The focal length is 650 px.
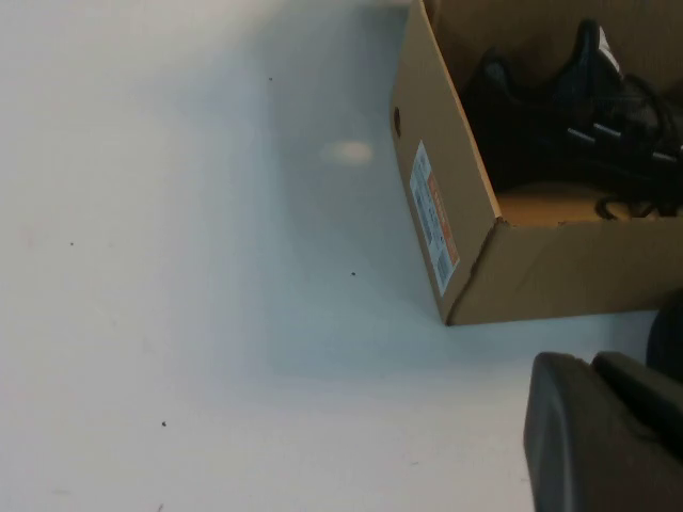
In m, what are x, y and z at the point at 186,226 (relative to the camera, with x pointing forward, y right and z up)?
(0.488, -0.114, 0.033)

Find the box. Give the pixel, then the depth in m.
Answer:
[556,266], 0.403 m

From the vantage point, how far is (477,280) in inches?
15.92

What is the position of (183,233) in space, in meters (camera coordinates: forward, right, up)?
(0.484, -0.116, 0.028)

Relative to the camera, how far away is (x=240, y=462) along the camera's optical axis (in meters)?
0.396

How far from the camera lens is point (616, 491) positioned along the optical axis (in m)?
0.068

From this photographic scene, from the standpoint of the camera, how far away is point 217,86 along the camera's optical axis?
0.575 m

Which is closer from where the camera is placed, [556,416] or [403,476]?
[556,416]

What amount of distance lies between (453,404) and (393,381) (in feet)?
0.138

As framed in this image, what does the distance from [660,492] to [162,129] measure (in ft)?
1.718

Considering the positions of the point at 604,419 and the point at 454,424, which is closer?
the point at 604,419

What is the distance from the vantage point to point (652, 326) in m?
0.466

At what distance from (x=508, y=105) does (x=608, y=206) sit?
138mm

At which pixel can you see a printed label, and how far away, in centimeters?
(434, 218), 45.4 centimeters

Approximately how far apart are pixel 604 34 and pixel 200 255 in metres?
0.333

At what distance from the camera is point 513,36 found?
1.650 feet

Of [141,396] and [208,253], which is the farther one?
[208,253]

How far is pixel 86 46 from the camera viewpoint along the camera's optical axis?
58.6 cm

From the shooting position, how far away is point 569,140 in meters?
0.488
